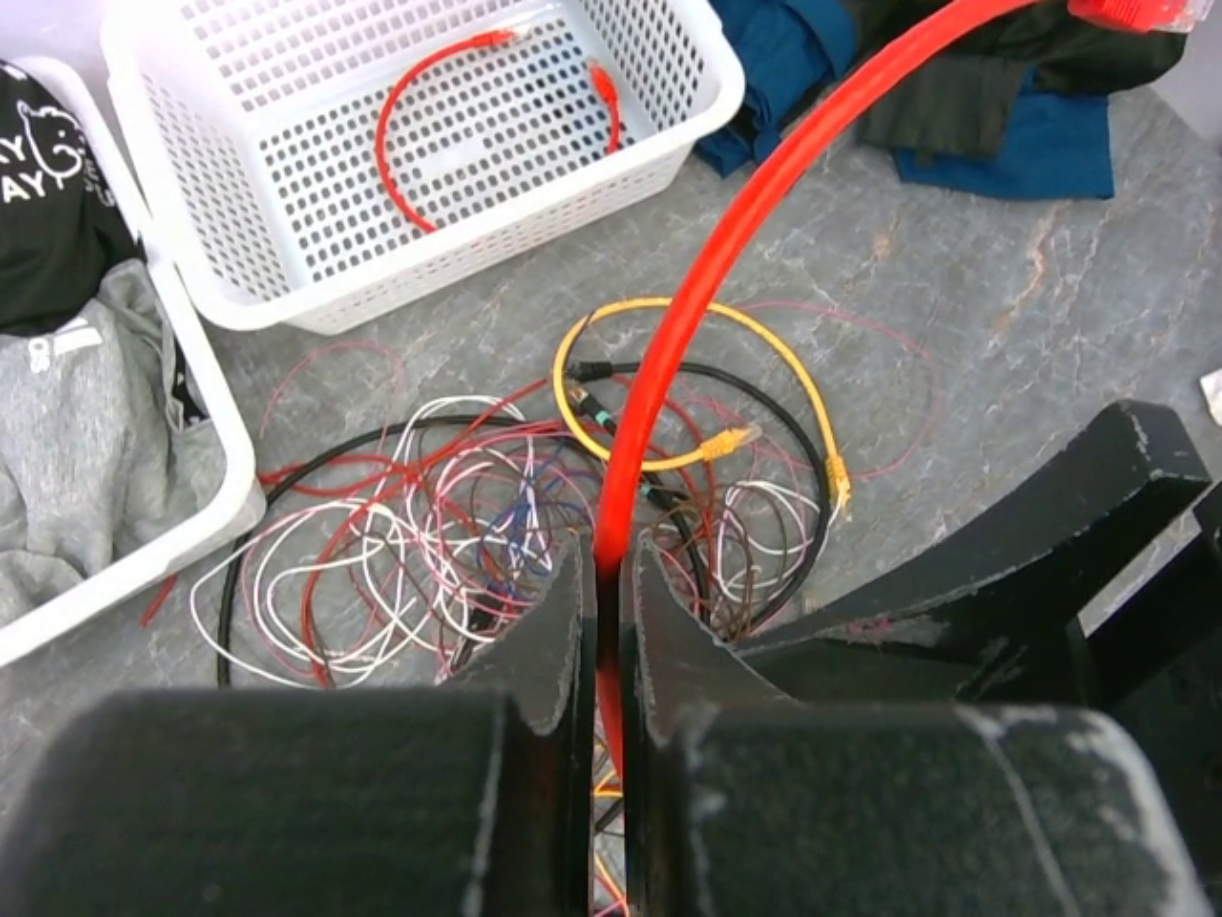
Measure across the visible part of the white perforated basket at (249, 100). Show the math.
Actual span ≈ 33.0 cm
Edge pixels: (136, 167), (678, 167)
Apparent span = 678 − 136 = 542 px
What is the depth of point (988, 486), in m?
0.489
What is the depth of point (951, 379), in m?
0.510
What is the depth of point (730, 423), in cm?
50.0
